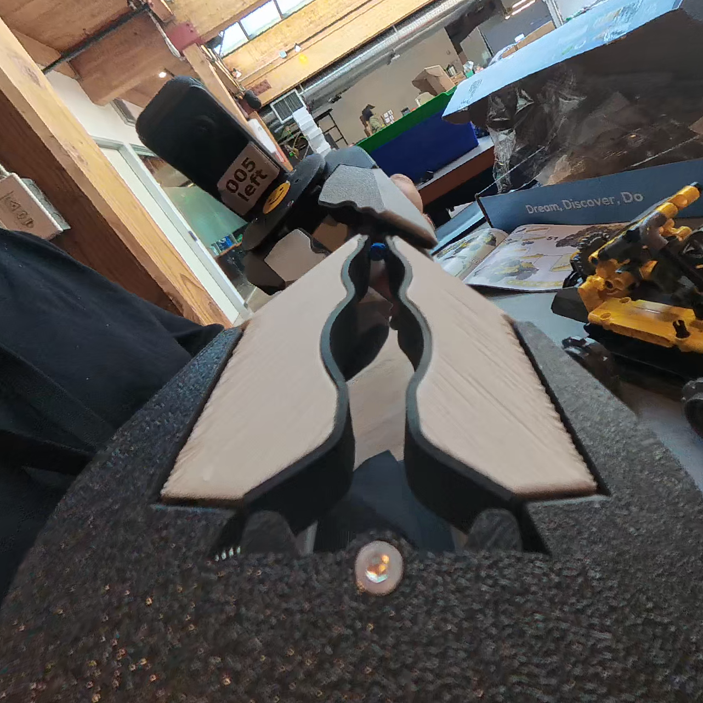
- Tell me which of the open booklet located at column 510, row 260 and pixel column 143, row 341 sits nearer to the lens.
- That would be pixel column 143, row 341.
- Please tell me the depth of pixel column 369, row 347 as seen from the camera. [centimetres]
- 32.3 cm or so.
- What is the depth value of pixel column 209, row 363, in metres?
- It's about 0.089 m away.
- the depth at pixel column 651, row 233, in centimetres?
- It's 19.4 cm away.
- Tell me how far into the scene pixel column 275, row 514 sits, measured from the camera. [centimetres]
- Its depth is about 6.5 cm.
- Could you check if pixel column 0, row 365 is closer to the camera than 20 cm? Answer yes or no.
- no
